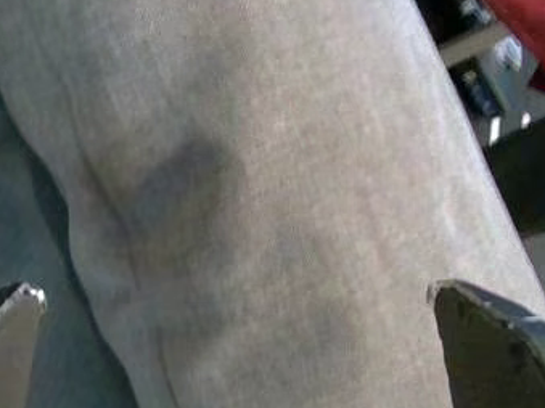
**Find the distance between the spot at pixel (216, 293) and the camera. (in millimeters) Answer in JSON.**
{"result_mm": 172}

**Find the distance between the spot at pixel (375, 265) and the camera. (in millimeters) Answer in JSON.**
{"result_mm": 171}

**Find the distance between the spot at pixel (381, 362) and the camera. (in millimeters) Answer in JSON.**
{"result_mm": 167}

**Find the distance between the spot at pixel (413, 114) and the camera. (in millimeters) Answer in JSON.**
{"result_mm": 192}

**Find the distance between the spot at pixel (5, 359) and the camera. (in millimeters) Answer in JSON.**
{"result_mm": 90}

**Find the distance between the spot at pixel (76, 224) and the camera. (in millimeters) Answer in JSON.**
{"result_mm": 199}

